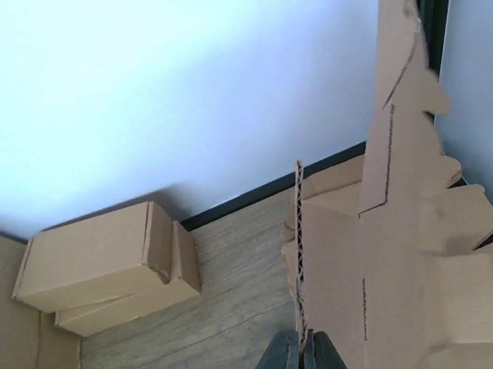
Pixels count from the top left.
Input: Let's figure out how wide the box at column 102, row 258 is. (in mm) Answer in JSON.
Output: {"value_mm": 108}
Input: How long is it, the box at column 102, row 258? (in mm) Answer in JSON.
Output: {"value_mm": 192}
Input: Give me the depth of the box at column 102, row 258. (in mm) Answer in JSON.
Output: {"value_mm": 430}
